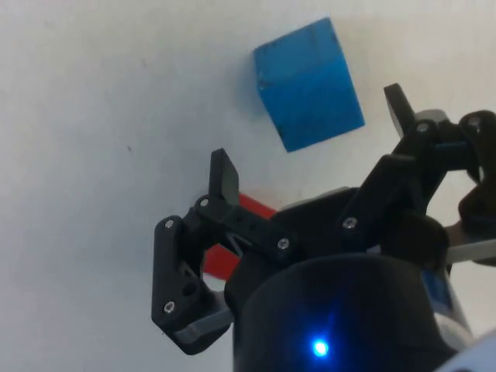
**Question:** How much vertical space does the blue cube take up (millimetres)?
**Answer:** Around 52 millimeters.

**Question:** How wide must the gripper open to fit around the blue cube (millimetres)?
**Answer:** Around 48 millimeters.

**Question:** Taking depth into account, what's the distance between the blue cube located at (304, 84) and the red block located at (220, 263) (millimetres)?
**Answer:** Around 160 millimeters.

